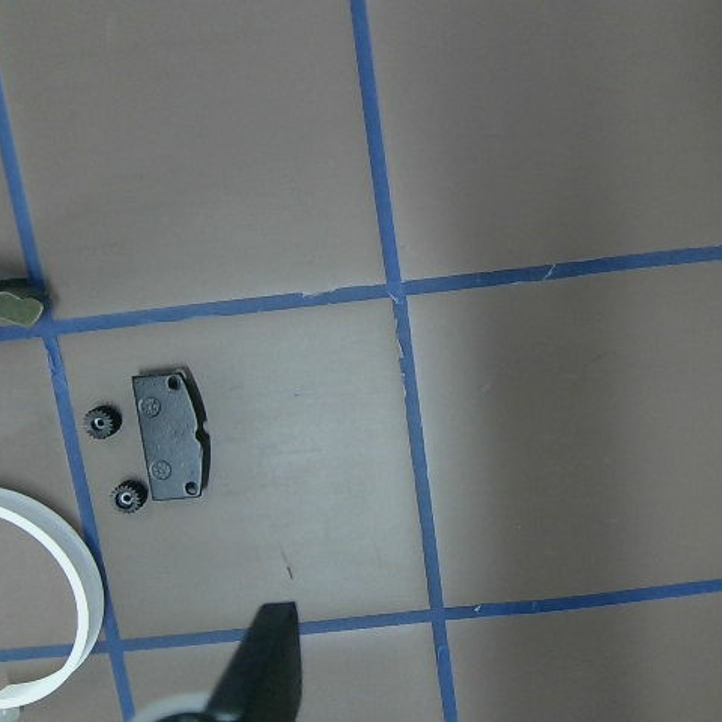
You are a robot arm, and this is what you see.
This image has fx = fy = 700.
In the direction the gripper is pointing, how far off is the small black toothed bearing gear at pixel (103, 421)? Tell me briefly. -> Looks like 319 millimeters.
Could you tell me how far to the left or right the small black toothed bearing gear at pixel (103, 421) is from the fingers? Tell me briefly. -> About 256 millimeters left.
